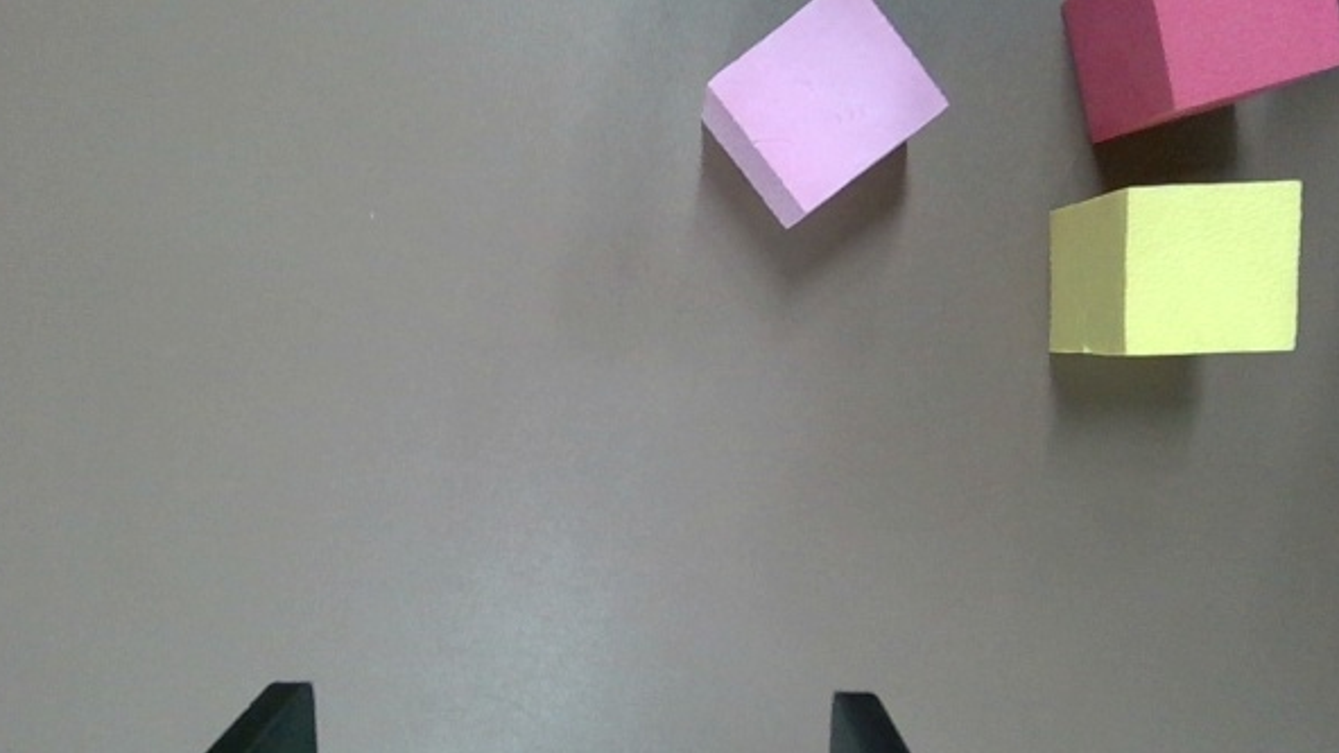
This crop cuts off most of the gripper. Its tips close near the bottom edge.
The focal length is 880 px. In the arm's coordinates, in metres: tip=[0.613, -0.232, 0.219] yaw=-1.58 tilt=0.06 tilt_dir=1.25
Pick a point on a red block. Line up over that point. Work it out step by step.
Red block: at (1208, 12)
Where the gripper would land: (637, 511)
Gap right in the image ~ 0.205 m
Gap up in the image ~ 0.186 m
Image right, in the arm's axes = (cos(yaw), sin(yaw)) = (cos(-1.58), sin(-1.58)) = (-0.009, -1.000)
Image up, in the arm's axes = (-sin(yaw), cos(yaw)) = (1.000, -0.009)
Move = gap right * image right + gap up * image up = 0.205 * (-0.009, -1.000) + 0.186 * (1.000, -0.009) = (0.184, -0.207) m
Goal = tip + move = (0.613, -0.232) + (0.184, -0.207) = (0.797, -0.439) m
Length of the move = sqrt(0.184**2 + (-0.207)**2) = 0.277 m
Lined up already (within 0.02 m)? 0.277 >= 0.02, so no
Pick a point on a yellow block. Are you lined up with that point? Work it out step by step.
Yellow block: at (1170, 265)
Where the gripper would land: (637, 511)
Gap right in the image ~ 0.193 m
Gap up in the image ~ 0.098 m
Image right, in the arm's axes = (cos(yaw), sin(yaw)) = (cos(-1.58), sin(-1.58)) = (-0.009, -1.000)
Image up, in the arm's axes = (-sin(yaw), cos(yaw)) = (1.000, -0.009)
Move = gap right * image right + gap up * image up = 0.193 * (-0.009, -1.000) + 0.098 * (1.000, -0.009) = (0.096, -0.194) m
Goal = tip + move = (0.613, -0.232) + (0.096, -0.194) = (0.709, -0.426) m
Length of the move = sqrt(0.096**2 + (-0.194)**2) = 0.216 m
Lined up (within 0.02 m)? 0.216 >= 0.02, so no
